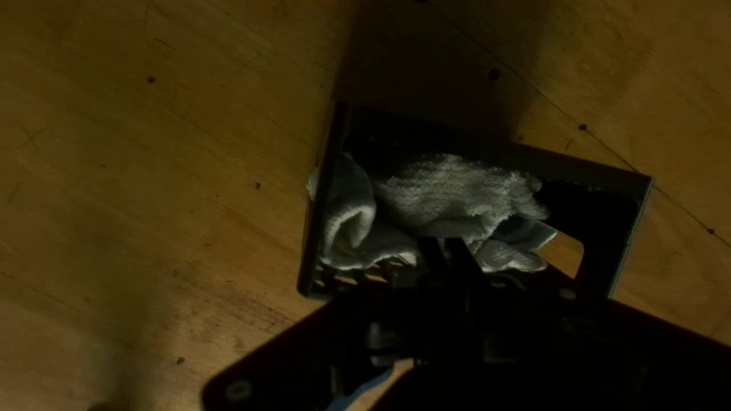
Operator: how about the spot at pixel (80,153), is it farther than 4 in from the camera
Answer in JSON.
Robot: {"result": true}
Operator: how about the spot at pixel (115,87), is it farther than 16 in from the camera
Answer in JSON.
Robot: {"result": false}
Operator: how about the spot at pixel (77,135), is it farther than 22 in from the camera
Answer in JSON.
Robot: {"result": false}
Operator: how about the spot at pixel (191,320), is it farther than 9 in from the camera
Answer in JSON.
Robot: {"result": true}
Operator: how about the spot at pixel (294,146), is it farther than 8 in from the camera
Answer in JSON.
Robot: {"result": true}
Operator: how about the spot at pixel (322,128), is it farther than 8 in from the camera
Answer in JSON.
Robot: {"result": true}
